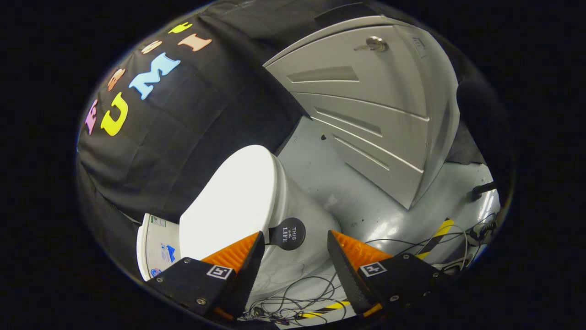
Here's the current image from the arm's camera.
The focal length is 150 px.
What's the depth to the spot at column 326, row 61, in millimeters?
roughly 143 mm

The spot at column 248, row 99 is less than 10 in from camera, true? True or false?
false

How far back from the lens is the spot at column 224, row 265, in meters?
roughly 0.073 m

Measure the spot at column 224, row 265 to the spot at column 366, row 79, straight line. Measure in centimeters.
roughly 23.7 cm

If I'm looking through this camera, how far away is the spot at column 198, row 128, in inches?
roughly 29.2 in

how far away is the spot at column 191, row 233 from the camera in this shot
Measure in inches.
roughly 11.0 in

